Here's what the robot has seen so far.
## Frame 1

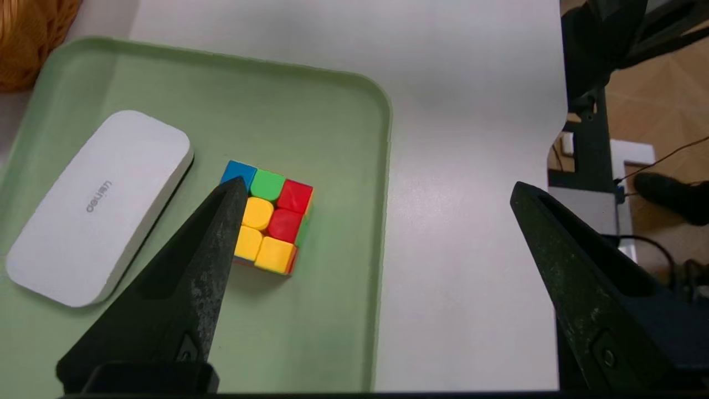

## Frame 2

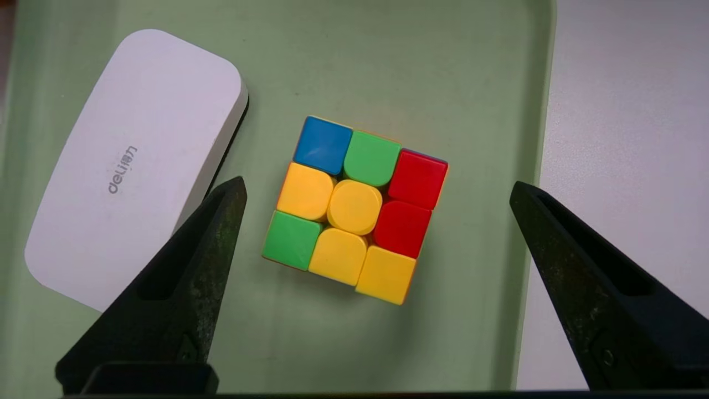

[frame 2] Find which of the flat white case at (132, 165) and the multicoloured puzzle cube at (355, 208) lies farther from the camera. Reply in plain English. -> the flat white case
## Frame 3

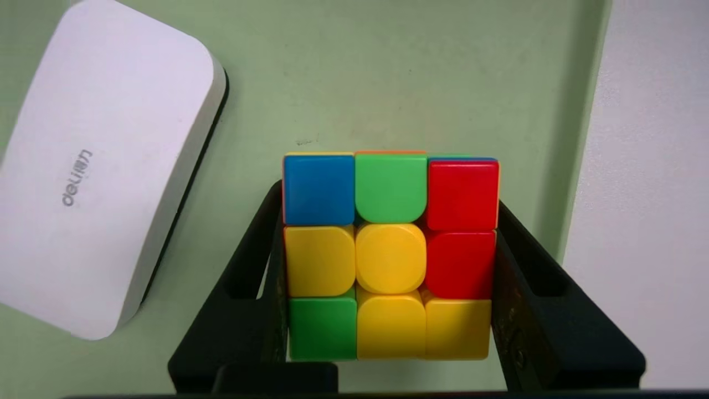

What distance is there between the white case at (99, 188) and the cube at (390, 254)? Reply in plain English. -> Roughly 111 millimetres in a straight line.
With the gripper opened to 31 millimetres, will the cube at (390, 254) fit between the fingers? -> Yes
